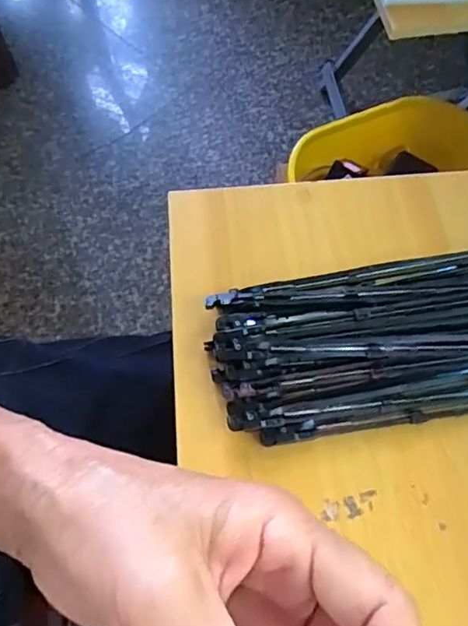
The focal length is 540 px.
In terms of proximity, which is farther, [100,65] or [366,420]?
[100,65]

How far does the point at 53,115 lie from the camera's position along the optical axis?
3.375 feet

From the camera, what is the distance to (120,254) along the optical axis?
3.030ft

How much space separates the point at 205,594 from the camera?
0.16 meters

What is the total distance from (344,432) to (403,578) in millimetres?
70

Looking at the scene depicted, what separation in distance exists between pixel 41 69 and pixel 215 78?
0.36 m

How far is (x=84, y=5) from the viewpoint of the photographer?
1161mm

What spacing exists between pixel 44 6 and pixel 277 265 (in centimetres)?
117.9

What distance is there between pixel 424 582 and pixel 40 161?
3.072 feet

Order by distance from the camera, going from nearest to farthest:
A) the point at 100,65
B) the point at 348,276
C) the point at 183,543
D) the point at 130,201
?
the point at 183,543 < the point at 348,276 < the point at 130,201 < the point at 100,65

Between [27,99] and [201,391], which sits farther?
[27,99]

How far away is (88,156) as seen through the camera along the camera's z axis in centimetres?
99.9

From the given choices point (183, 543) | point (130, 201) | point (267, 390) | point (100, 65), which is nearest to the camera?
point (183, 543)

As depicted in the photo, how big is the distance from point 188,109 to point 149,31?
0.742 ft

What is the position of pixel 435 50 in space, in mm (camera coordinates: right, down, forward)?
(438, -569, 1094)

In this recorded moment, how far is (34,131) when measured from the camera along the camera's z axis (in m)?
1.02

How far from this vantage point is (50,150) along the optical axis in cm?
99.8

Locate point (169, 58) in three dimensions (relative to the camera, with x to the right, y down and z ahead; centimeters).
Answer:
(-13.5, -53.4, 107.0)

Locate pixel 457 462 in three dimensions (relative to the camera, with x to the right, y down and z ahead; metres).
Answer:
(0.118, 0.078, 0.294)

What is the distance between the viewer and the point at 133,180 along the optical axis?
97.7cm

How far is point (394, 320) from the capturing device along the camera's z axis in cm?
31.0
